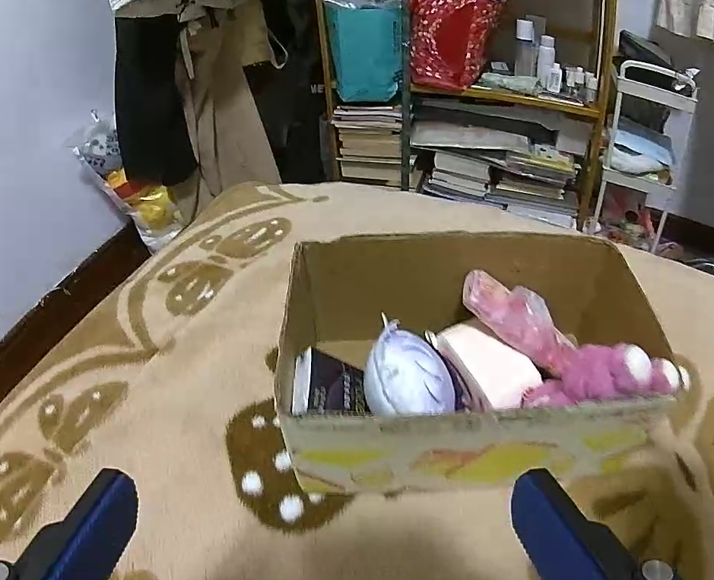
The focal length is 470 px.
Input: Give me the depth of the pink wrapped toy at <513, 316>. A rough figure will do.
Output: roughly 319 millimeters
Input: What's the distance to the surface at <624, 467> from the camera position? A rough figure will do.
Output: roughly 303 millimeters
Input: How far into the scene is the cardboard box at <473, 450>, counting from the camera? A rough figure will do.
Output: roughly 257 millimeters
